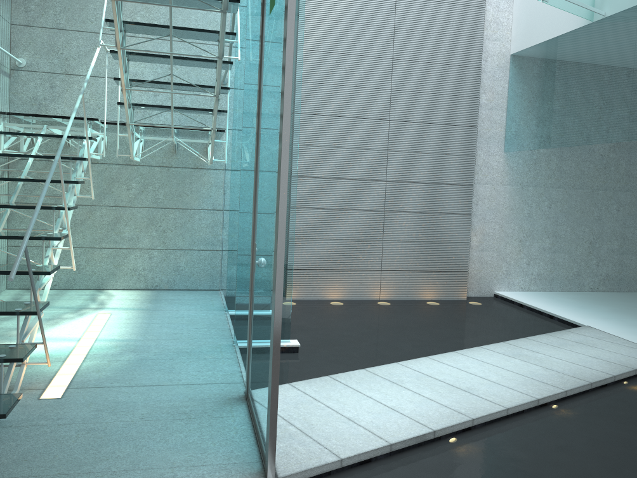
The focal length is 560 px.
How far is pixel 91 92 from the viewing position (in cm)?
523

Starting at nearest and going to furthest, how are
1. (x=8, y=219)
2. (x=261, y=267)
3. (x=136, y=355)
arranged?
(x=261, y=267) → (x=136, y=355) → (x=8, y=219)

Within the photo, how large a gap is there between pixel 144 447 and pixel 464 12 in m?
5.23

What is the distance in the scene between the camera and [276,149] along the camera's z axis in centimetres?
217

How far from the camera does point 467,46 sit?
5.84 m

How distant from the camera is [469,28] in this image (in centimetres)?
582

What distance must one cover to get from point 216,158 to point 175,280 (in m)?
1.27

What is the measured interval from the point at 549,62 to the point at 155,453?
5.04 meters

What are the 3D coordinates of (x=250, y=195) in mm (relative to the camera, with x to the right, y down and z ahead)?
(-370, -240, 3069)

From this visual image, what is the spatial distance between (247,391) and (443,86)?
411 cm

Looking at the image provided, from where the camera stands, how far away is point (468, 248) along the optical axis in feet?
19.9

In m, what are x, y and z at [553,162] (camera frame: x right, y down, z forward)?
(2.69, -0.87, 6.40)

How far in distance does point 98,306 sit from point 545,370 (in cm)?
350

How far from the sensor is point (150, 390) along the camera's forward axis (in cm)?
295

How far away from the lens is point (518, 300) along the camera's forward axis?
5.93 metres

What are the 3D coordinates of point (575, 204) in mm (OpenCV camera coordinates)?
(2982, -399, 6519)

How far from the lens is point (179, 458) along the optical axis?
2.25 metres

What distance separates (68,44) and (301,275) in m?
3.10

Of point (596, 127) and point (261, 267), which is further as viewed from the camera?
point (596, 127)

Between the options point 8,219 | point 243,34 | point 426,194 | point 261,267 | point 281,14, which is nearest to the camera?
point 281,14

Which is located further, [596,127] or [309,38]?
[309,38]

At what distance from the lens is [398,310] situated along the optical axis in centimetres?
545

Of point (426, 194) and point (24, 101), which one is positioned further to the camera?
point (426, 194)
